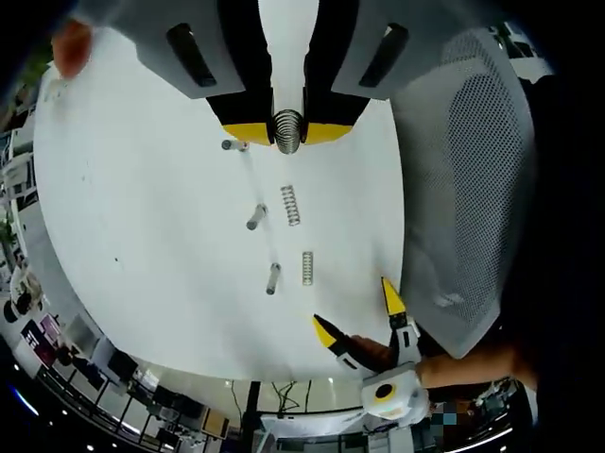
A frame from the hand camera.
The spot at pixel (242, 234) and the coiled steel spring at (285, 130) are 0.201 meters apart.
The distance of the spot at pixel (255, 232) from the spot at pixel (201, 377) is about 2.994 meters.
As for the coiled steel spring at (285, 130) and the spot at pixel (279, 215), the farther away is the spot at pixel (279, 215).
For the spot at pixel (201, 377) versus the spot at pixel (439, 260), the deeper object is the spot at pixel (201, 377).
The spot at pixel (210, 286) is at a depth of 0.330 meters.
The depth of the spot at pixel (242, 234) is 0.284 meters.
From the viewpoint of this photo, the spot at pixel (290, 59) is 0.184 meters away.
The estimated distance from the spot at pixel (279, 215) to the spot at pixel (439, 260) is 0.254 meters.
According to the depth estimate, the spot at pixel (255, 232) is 0.282 meters from the camera.
